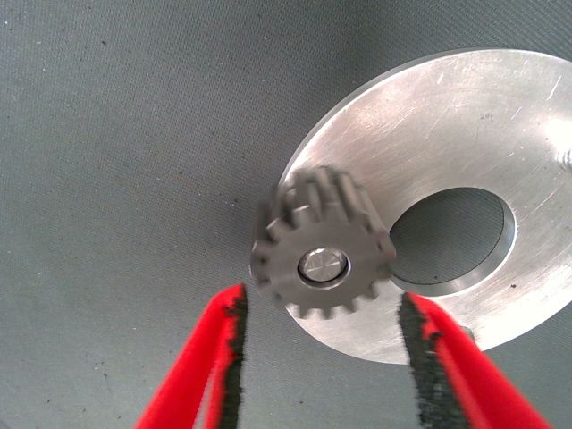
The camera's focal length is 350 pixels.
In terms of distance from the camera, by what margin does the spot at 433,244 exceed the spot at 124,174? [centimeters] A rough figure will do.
2 centimetres

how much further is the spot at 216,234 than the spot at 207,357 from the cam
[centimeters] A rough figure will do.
6 centimetres

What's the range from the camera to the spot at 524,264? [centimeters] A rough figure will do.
14 centimetres

